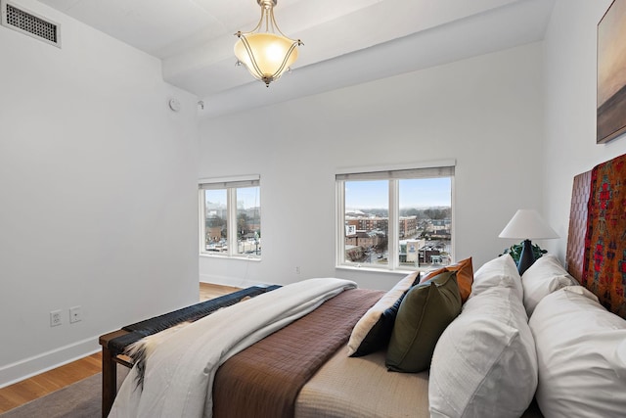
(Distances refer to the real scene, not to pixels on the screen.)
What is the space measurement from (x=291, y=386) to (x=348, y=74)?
3.61 m

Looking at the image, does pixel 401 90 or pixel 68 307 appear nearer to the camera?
pixel 68 307

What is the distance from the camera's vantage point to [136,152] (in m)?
3.24

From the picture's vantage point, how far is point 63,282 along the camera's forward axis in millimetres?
2660

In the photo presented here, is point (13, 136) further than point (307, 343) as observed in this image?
Yes

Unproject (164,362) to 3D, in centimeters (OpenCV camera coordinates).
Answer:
(-66, 68, 137)

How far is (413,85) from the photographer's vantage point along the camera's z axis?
3832 mm

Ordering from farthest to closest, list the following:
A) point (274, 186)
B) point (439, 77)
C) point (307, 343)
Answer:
1. point (274, 186)
2. point (439, 77)
3. point (307, 343)

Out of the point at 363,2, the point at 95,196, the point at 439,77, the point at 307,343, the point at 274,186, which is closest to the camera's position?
the point at 307,343

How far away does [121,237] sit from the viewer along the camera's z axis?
310 centimetres

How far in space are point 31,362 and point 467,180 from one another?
443 cm

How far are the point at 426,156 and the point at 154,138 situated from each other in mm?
3157

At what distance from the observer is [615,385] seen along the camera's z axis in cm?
68

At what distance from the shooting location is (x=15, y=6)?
240cm

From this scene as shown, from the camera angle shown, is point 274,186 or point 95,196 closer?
point 95,196

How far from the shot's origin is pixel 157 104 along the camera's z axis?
3.45m

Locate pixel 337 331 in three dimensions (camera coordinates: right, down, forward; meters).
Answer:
(0.13, 0.65, 1.65)

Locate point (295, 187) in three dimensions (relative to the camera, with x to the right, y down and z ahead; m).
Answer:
(-0.26, -0.32, 4.68)

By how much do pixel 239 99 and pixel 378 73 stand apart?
2.06 m

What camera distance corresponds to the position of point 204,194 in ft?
19.2

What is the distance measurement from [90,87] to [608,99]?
3745mm

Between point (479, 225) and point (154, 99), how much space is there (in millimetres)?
3900

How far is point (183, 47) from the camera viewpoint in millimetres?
3205
